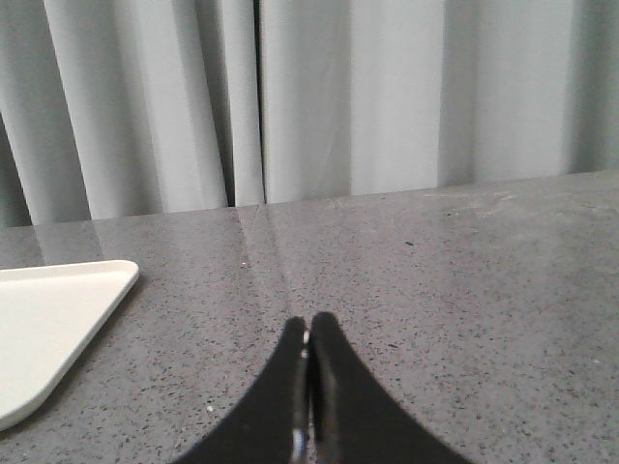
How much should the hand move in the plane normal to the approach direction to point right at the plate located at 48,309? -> Left: 218 millimeters and down: 137 millimeters.
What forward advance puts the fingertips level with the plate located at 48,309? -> 247 millimeters.
